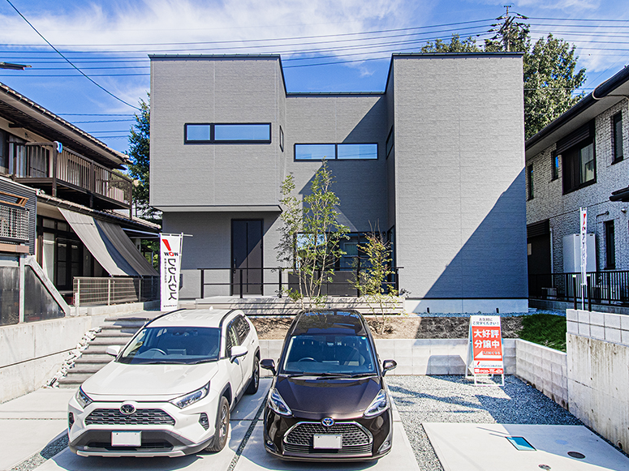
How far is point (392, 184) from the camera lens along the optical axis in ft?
49.5

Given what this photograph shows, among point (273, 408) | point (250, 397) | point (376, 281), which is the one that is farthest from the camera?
point (376, 281)

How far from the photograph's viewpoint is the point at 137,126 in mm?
25165

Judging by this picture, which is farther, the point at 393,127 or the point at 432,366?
the point at 393,127

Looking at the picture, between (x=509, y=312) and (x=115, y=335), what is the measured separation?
10453 mm

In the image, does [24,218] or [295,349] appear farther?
[24,218]

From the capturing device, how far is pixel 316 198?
12.4 meters

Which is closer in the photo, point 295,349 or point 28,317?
point 295,349

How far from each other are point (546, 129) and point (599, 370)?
453 inches

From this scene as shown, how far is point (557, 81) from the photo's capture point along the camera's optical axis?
2647 centimetres

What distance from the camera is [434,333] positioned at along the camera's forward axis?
40.4 feet

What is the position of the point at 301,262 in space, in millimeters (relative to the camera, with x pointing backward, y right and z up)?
(-13261, -347, -736)

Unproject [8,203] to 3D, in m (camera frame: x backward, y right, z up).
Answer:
(-9.36, -5.84, 0.61)

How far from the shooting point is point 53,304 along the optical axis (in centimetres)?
1039

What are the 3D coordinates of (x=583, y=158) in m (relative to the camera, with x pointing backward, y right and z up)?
(-15.20, 8.66, 2.48)

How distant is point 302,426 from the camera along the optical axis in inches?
209

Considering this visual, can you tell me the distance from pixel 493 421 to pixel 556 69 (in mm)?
25977

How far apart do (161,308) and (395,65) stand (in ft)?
31.7

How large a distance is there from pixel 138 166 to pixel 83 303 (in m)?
14.5

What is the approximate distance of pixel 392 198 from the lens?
15108 mm

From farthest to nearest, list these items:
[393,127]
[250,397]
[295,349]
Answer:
[393,127]
[250,397]
[295,349]

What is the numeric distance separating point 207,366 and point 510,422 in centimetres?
440

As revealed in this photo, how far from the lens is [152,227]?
2266cm
